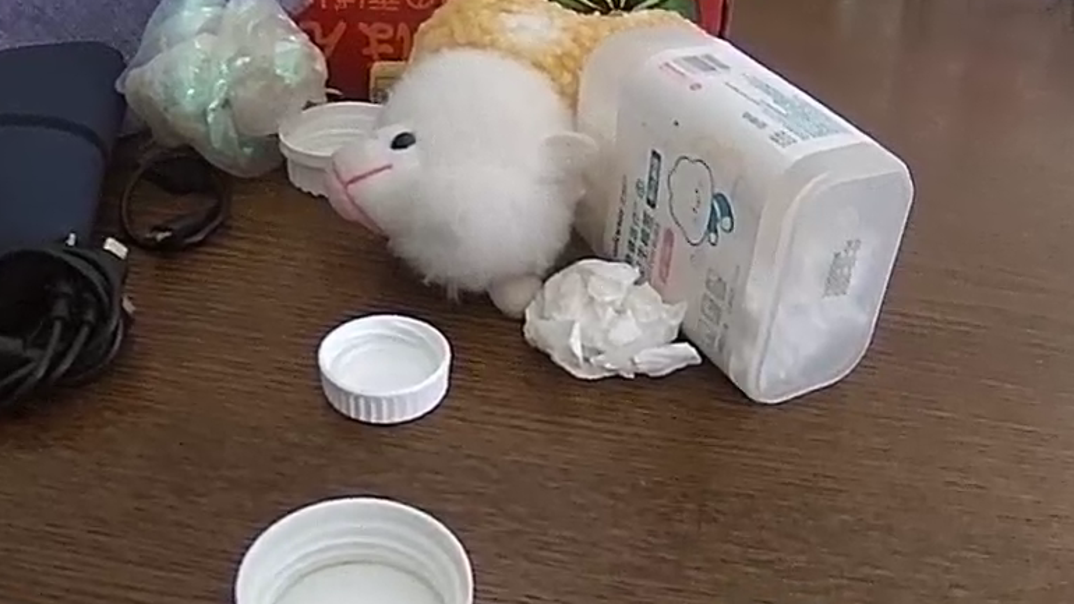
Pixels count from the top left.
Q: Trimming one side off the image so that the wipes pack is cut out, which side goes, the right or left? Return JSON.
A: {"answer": "right"}
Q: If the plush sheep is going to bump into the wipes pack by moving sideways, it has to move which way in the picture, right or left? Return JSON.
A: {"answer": "right"}
